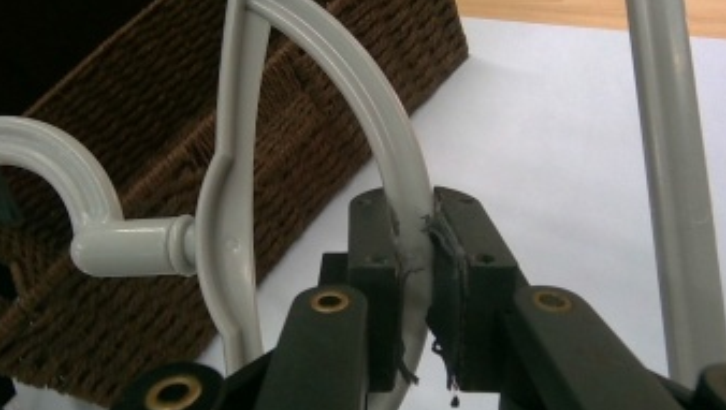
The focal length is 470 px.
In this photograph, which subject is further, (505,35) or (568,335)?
(505,35)

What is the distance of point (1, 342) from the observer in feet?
0.780

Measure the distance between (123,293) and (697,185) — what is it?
0.274 metres

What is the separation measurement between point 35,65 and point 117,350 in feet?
2.034

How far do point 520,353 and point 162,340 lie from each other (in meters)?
0.280

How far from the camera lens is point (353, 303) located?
66mm

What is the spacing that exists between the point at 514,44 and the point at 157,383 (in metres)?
0.382

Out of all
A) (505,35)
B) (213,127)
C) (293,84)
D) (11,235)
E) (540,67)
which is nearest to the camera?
(213,127)

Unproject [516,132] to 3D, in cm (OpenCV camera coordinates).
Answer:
(10.6, -5.1, 32.1)

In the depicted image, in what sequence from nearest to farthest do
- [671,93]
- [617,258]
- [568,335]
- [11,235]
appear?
1. [568,335]
2. [671,93]
3. [617,258]
4. [11,235]

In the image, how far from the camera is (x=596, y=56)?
1.085ft

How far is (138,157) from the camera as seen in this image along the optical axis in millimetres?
488

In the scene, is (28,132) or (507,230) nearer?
(28,132)

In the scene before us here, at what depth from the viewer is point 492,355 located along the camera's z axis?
7.4cm

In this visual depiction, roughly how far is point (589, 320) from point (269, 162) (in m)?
0.256

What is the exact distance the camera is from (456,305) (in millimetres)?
75

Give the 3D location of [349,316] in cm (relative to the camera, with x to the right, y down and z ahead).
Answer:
(-0.2, 1.5, 6.3)

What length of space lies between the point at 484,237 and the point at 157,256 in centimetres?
5.8

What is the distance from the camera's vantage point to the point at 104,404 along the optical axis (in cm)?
28.4

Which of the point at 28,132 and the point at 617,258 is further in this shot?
the point at 617,258

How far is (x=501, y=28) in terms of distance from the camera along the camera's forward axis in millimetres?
390

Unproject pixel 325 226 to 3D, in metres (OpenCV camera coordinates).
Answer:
(-0.027, 0.016, 0.341)

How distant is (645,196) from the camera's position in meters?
0.257
